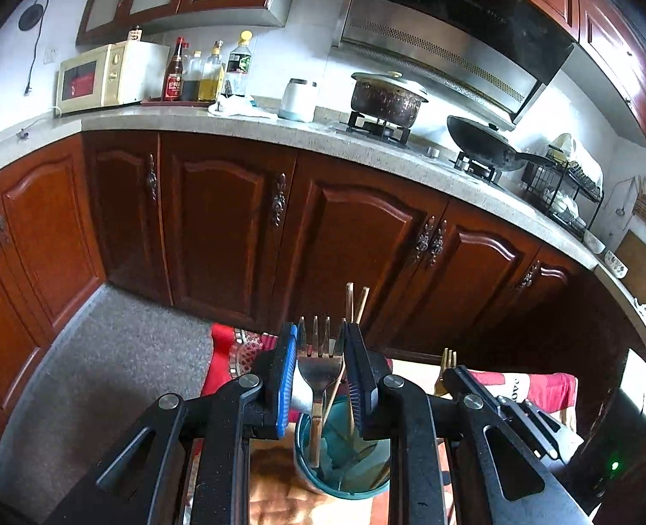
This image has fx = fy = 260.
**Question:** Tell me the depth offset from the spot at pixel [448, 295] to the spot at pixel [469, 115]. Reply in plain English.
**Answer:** The offset in depth of the spot at pixel [469, 115] relative to the spot at pixel [448, 295] is 14.2 cm.

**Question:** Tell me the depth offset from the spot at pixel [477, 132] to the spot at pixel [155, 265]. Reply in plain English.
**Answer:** The offset in depth of the spot at pixel [155, 265] relative to the spot at pixel [477, 132] is 15.7 cm.

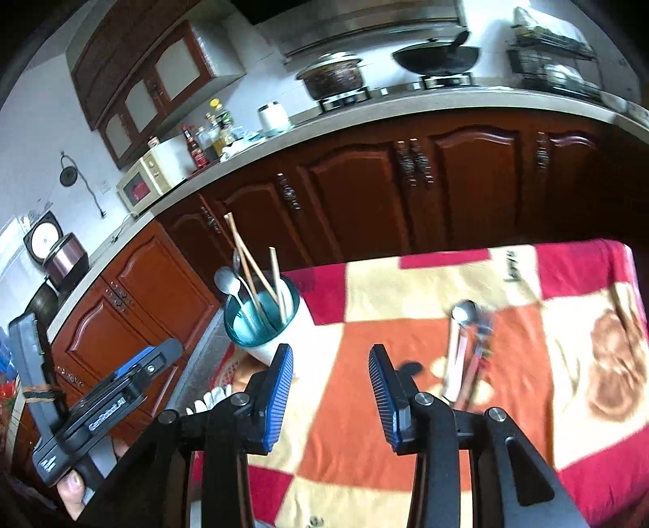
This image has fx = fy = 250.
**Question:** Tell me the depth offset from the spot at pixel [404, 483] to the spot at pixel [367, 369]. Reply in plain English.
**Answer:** The offset in depth of the spot at pixel [367, 369] relative to the spot at pixel [404, 483] is 13.6 cm.

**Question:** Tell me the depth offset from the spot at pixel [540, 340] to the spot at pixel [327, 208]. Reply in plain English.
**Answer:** The offset in depth of the spot at pixel [327, 208] relative to the spot at pixel [540, 340] is 55.7 cm.

